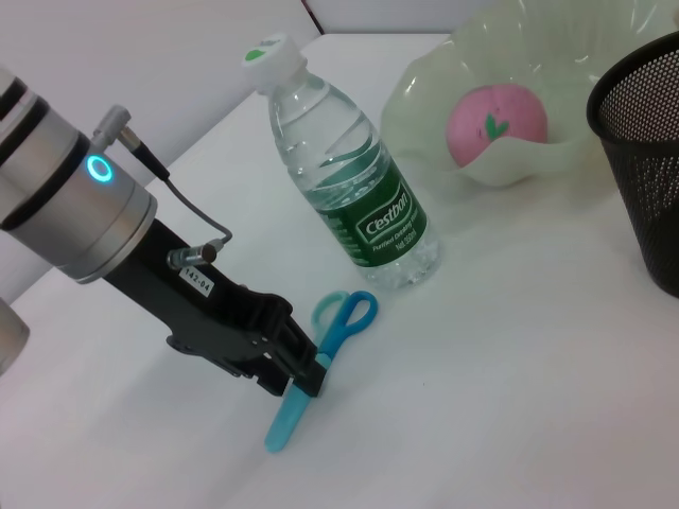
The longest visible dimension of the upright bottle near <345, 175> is 177 millimetres.
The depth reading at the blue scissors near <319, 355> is 412 millimetres.
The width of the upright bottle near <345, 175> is 54 millimetres.
